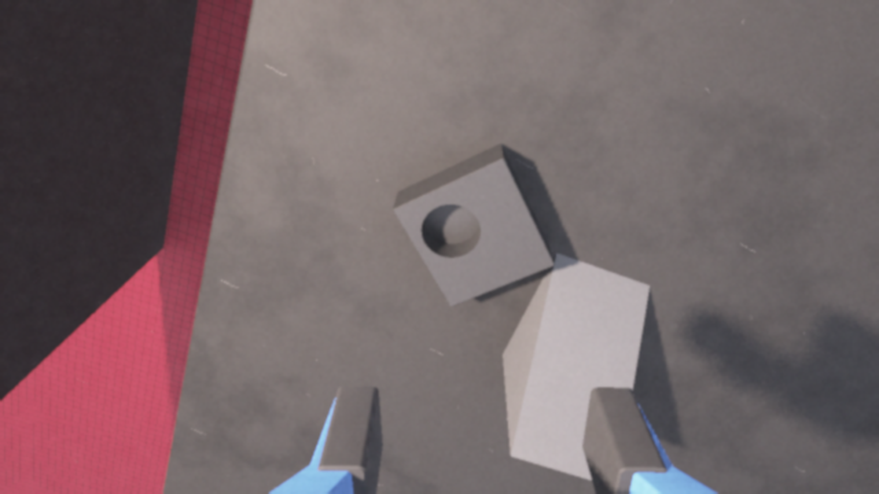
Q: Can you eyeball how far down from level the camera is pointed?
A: 62 deg
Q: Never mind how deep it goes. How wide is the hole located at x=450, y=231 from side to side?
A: 4 cm
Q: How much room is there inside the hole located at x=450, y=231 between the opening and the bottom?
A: 2 cm
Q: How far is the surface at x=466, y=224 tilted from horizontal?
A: 0 deg
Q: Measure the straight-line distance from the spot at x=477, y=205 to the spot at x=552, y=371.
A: 12 cm
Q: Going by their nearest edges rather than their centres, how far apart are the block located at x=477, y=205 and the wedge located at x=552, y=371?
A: 1 cm
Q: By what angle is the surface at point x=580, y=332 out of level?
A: 45 deg
